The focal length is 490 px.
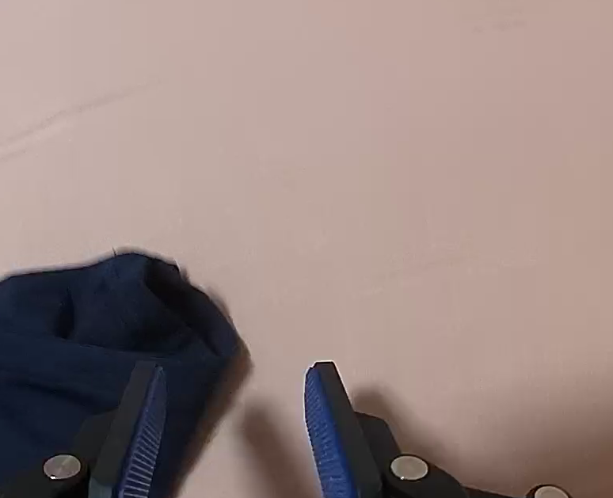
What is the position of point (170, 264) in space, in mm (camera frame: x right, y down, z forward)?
(-51, 6, 178)

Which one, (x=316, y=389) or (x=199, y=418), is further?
(x=199, y=418)

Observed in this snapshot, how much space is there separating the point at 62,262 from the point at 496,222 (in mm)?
184

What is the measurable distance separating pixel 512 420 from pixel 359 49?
0.567 ft

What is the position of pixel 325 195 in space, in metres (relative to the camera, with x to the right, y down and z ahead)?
(0.008, -0.020, 0.188)

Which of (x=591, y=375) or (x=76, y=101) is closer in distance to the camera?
(x=591, y=375)

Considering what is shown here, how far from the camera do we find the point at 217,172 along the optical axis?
0.671 ft

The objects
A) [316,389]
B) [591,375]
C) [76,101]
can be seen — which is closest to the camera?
[316,389]

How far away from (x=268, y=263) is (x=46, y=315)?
9.1 cm

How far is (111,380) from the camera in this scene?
0.515 ft

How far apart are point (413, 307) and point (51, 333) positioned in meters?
0.135

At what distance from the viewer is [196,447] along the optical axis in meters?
0.155

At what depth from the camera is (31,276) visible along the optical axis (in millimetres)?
183

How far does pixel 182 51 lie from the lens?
25.0cm

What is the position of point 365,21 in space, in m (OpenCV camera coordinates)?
(0.033, -0.114, 0.228)

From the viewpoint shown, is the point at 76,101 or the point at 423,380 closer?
the point at 423,380

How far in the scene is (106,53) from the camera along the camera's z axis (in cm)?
26.8

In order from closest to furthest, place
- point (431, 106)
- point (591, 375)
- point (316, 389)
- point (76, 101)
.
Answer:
point (316, 389), point (591, 375), point (431, 106), point (76, 101)

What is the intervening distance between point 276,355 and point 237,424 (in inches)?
1.07

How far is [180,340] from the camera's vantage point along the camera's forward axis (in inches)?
6.55

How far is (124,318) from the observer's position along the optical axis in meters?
0.166

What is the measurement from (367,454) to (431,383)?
0.071 m

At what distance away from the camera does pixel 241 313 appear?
0.570 ft
